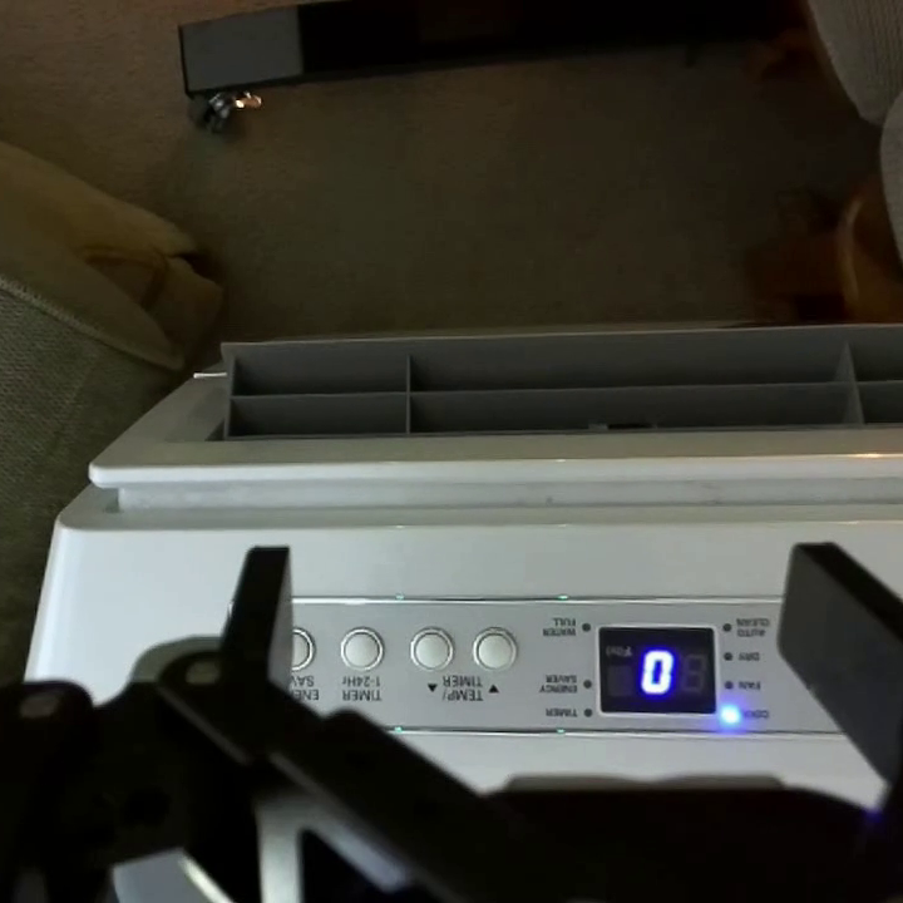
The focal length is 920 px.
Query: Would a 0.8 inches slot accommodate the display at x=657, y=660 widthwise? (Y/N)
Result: N
